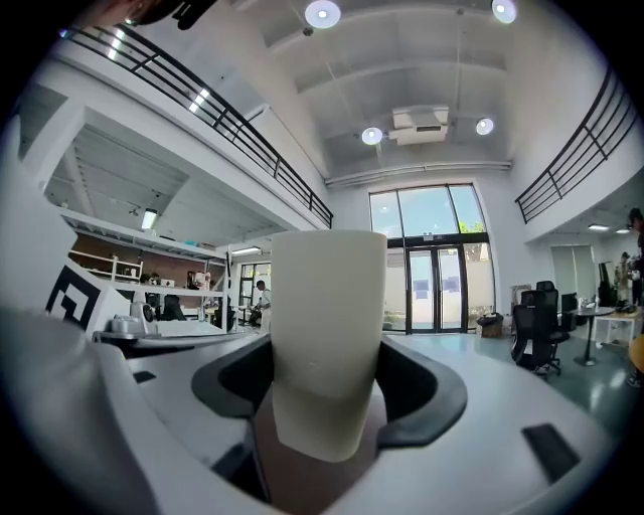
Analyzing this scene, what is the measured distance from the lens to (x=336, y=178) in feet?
15.18

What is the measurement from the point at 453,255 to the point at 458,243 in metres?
0.40

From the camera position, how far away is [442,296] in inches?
137.98

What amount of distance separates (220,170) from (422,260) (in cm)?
484.0

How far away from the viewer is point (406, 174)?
4.15 m

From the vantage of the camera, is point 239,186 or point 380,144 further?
point 380,144

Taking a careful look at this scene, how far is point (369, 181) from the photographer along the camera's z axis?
446.2 centimetres

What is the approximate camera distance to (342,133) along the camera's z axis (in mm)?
3895

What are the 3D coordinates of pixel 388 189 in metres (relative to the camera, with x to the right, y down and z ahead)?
(2.159, -2.359, 4.626)

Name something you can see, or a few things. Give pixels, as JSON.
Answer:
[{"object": "cream cup", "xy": [327, 332]}]

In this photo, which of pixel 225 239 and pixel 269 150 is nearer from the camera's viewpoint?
pixel 269 150

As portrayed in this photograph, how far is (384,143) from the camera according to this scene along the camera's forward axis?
3.97 meters

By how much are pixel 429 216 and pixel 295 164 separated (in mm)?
4113

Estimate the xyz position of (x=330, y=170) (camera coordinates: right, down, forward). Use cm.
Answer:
(18.8, -308.9, 480.5)

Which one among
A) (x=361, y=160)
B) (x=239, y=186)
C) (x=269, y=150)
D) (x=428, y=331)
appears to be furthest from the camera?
(x=361, y=160)

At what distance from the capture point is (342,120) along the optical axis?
136.99 inches

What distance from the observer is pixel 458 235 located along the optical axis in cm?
351.4

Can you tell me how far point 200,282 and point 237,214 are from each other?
1.66 meters
